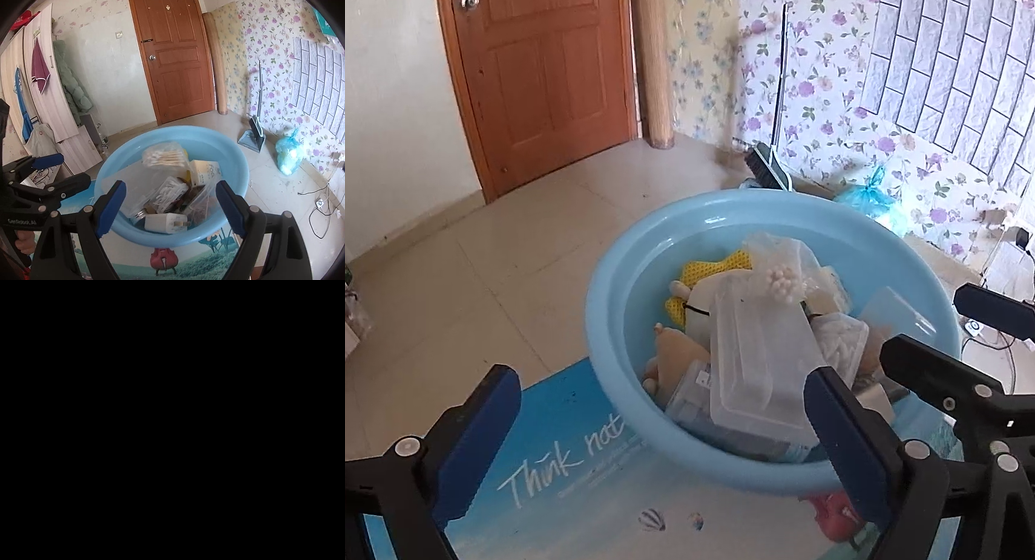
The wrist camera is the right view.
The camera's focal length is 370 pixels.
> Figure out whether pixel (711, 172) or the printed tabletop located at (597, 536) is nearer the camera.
The printed tabletop located at (597, 536)
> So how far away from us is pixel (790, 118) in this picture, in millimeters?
Approx. 1333 millimeters
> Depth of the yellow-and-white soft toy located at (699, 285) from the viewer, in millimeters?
Approx. 295 millimeters
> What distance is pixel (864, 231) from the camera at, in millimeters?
Approx. 296 millimeters
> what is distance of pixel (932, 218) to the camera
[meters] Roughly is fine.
Approx. 1.12 meters
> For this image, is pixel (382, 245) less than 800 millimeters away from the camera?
No
